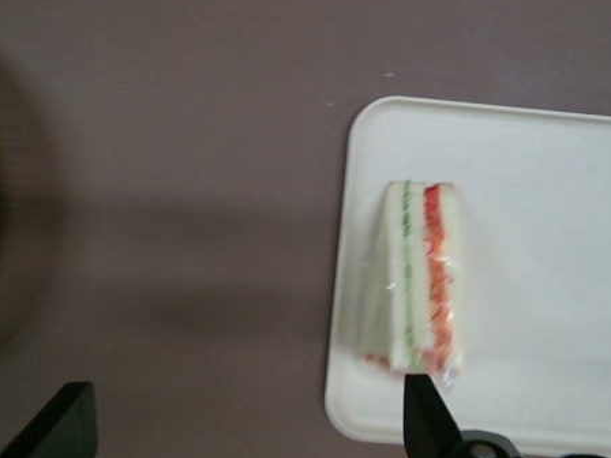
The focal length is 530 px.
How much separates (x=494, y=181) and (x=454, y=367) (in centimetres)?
15.3

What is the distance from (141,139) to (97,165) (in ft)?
0.129

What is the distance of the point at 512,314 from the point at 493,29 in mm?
219

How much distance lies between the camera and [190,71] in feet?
1.305

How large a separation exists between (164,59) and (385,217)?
8.09 inches

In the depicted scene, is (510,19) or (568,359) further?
(568,359)

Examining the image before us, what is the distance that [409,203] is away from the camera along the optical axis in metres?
0.393

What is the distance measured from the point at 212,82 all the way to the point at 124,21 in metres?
0.080

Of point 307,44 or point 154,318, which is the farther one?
point 154,318

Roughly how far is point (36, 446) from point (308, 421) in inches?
13.14

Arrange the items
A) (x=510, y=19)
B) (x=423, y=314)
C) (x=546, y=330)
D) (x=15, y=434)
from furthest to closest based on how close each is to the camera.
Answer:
(x=15, y=434) > (x=546, y=330) > (x=510, y=19) > (x=423, y=314)

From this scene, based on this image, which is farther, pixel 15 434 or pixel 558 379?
pixel 15 434

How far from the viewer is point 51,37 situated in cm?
39.9

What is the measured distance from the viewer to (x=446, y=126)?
39.2cm

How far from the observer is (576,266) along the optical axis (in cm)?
40.1

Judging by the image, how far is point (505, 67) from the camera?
386mm

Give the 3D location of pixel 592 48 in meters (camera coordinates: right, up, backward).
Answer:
(0.217, 0.137, -0.381)

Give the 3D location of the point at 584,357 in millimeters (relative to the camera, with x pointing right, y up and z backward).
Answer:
(219, -101, -410)

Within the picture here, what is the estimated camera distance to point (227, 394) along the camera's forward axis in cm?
42.9

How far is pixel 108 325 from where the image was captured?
1.398 ft

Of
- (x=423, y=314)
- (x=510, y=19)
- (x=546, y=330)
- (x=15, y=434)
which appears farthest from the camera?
(x=15, y=434)

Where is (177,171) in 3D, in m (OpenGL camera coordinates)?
(-0.097, 0.045, -0.408)

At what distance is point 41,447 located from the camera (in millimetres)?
120
